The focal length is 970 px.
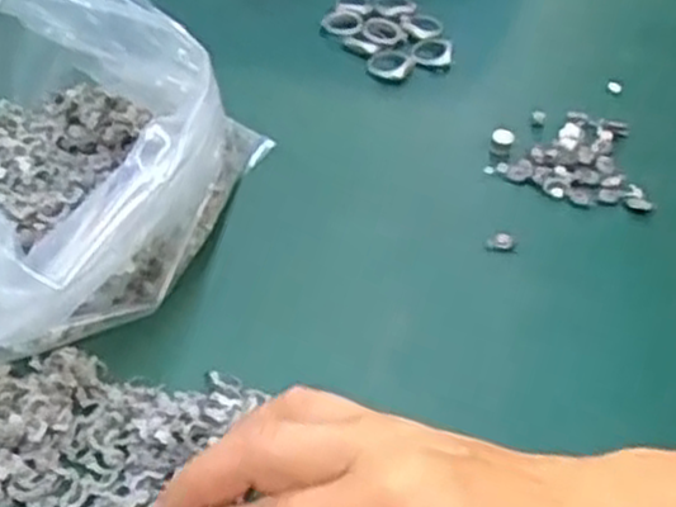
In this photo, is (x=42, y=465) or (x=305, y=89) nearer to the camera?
(x=42, y=465)

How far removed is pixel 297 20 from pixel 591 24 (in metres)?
0.167

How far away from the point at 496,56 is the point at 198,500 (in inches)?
12.89

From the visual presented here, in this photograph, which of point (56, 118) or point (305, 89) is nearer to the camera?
point (56, 118)

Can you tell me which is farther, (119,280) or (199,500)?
(119,280)

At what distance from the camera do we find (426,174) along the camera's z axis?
1.542 ft

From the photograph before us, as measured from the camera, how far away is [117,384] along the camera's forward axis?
36.8cm

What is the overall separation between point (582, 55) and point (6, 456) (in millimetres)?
368

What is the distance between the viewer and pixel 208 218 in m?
0.415

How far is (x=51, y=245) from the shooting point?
31.3cm

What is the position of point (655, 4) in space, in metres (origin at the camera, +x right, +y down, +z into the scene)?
(0.180, -0.142, 0.561)

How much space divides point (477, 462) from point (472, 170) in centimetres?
21.2

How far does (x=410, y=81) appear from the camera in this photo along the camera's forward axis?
1.680 feet

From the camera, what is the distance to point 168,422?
1.153 feet

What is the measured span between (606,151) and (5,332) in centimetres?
29.8

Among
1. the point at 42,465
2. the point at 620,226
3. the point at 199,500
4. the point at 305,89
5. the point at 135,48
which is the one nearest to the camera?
the point at 199,500

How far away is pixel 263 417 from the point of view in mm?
297

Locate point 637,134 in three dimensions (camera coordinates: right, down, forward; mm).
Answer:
(147, -58, 485)

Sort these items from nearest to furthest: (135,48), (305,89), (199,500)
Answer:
(199,500) → (135,48) → (305,89)

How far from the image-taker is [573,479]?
11.48 inches

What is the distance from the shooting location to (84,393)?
0.366 m

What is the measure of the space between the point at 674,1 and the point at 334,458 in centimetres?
39.3

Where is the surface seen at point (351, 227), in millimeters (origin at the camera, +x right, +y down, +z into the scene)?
(6, -12, 455)
